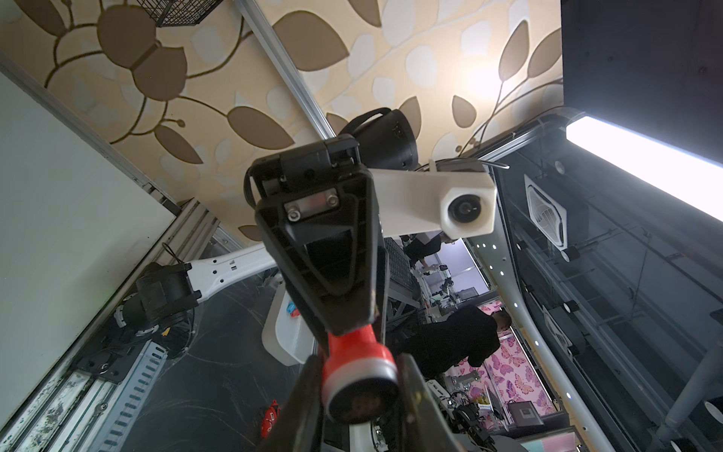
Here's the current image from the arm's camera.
I'd like the distance from the camera to the spot at pixel (199, 118). 569 millimeters
Estimate how far from the lens the spot at pixel (142, 71) is. 512 millimeters
Report the depth value at the spot at pixel (67, 136). 471 millimeters
